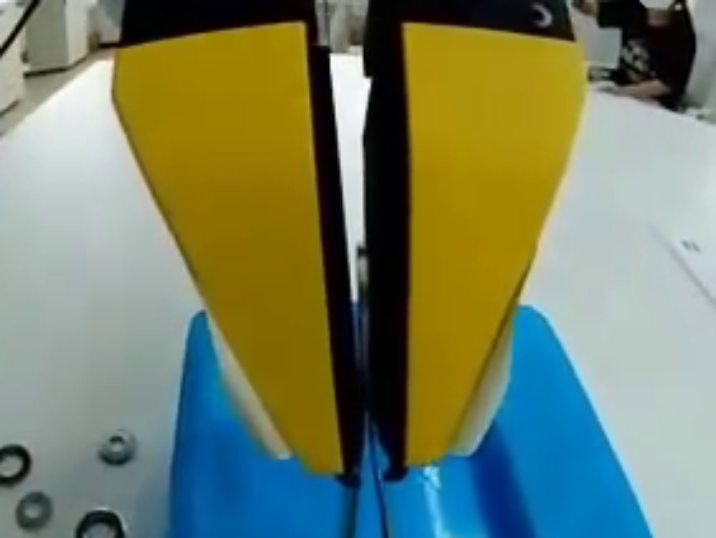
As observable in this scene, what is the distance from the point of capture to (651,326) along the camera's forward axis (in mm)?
275

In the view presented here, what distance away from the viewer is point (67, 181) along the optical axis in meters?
0.36

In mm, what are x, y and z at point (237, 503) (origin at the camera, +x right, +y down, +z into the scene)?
(-40, 76, 161)

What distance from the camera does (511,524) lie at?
0.17 meters

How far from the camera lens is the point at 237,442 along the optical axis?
0.18 metres

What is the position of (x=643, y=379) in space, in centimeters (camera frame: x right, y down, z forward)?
(14.3, 5.2, 23.8)

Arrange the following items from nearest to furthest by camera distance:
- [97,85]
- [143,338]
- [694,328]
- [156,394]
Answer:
[156,394], [143,338], [694,328], [97,85]

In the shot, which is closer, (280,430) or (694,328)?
(280,430)

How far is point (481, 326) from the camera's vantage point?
0.178ft

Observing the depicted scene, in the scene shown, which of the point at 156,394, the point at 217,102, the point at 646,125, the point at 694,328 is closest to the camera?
the point at 217,102

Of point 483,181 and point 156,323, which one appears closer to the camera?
point 483,181

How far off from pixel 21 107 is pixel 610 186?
3.52 meters

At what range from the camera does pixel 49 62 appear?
3.45 m

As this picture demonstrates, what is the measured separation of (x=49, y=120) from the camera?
482 mm

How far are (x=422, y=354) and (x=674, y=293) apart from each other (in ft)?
1.06

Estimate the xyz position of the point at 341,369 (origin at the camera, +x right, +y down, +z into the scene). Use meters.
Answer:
(-0.002, 0.011, 0.057)

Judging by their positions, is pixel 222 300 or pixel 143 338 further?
pixel 143 338

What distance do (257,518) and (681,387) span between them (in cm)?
21.5

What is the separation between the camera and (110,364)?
21.6 centimetres

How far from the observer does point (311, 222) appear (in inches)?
2.10

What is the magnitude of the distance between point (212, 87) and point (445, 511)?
0.533 ft

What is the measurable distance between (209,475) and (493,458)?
0.10 m

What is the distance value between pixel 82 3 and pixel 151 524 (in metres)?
4.60
